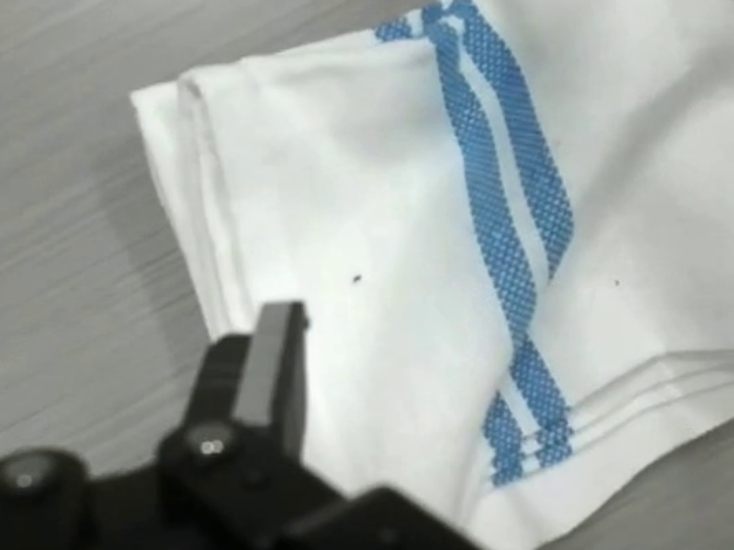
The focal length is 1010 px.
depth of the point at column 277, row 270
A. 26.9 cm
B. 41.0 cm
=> A.
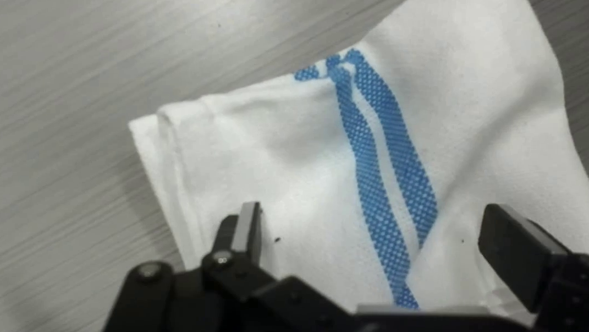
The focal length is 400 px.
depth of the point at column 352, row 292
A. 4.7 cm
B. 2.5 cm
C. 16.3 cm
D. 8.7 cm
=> C.
